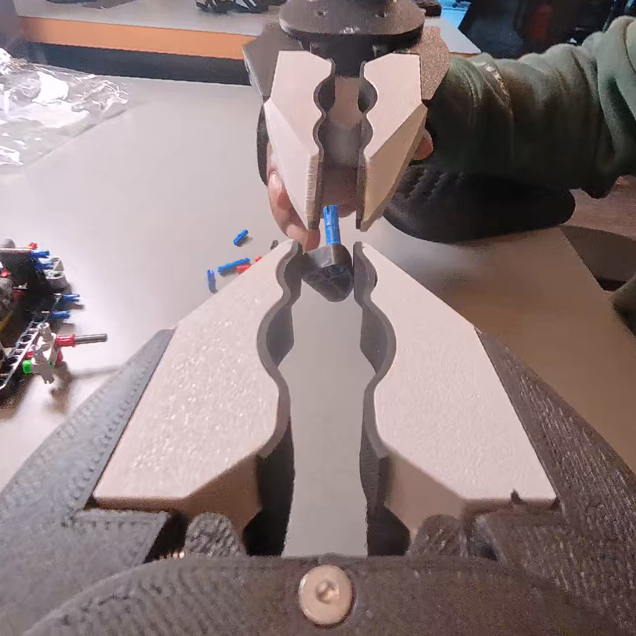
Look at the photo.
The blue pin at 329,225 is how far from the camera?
141 millimeters

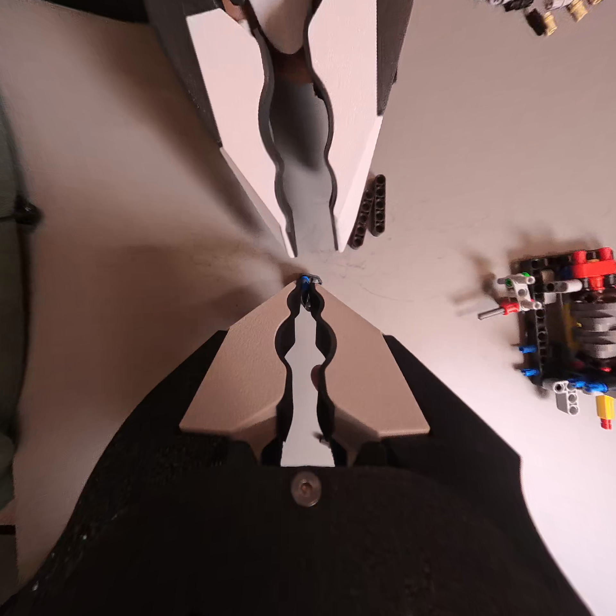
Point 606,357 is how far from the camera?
153 millimeters

